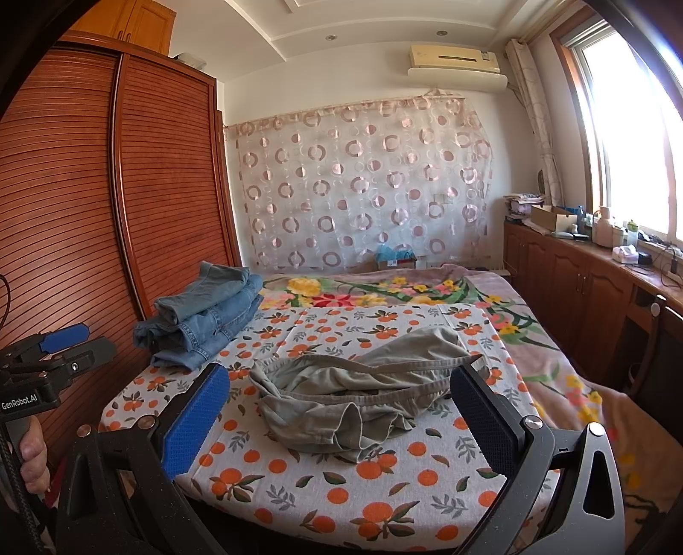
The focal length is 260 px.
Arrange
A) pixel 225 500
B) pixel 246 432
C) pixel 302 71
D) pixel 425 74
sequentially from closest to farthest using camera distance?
1. pixel 225 500
2. pixel 246 432
3. pixel 425 74
4. pixel 302 71

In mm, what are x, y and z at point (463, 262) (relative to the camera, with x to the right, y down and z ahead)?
(1050, -250, 2045)

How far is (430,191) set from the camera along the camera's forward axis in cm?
191.9

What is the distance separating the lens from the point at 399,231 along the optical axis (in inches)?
82.14

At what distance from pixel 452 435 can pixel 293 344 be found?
0.318m

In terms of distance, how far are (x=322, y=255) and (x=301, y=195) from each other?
547mm

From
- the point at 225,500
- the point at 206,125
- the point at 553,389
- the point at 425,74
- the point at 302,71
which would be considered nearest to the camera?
the point at 225,500

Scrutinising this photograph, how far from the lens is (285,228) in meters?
2.213

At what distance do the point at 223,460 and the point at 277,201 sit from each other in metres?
2.177

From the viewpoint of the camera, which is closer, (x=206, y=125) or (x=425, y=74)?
(x=206, y=125)

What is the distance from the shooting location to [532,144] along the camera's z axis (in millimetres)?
1573

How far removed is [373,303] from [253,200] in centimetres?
159.5

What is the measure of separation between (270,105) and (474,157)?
1814 millimetres

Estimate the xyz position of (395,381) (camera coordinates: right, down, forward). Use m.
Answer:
(0.067, 0.107, 0.297)

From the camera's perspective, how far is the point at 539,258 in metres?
1.392

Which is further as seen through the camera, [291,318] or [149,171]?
[149,171]

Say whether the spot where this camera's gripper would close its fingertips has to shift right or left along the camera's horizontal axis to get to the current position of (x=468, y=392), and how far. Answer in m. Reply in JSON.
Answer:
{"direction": "right", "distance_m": 0.048}

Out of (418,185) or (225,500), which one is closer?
(225,500)

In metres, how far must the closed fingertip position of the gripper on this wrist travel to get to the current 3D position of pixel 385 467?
0.173

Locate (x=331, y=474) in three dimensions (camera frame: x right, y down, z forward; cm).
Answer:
(-0.9, 18.4, 21.8)

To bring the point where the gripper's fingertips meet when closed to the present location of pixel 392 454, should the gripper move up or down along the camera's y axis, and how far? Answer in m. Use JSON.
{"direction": "down", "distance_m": 0.133}

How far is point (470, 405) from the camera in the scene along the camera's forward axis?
0.276 feet

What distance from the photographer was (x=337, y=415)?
0.819 ft

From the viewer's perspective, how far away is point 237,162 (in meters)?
2.048

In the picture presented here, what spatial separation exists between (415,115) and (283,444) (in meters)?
2.256

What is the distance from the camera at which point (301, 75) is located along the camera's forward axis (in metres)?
1.717

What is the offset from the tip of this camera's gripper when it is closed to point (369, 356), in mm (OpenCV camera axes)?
(42, 59, 255)
